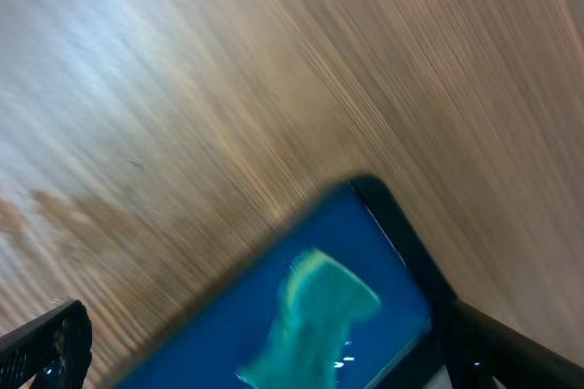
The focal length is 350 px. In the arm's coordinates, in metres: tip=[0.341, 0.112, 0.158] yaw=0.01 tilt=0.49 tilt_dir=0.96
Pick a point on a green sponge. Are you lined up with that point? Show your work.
Green sponge: at (328, 302)
Going straight down, the gripper lands at: (194, 225)
Gap right in the image ≈ 0.095 m
Gap up in the image ≈ -0.056 m
Image right, in the arm's axes = (cos(yaw), sin(yaw)) = (cos(0.01), sin(0.01)) = (1.000, 0.010)
Image up, in the arm's axes = (-sin(yaw), cos(yaw)) = (-0.010, 1.000)
Move = gap right * image right + gap up * image up = 0.095 * (1.000, 0.010) + (-0.056) * (-0.010, 1.000) = (0.096, -0.055) m
Goal = tip + move = (0.341, 0.112) + (0.096, -0.055) = (0.437, 0.057) m
Length of the move = sqrt(0.096^2 + (-0.055)^2) = 0.111 m
Lined up (within 0.02 m)? 0.111 >= 0.02, so no
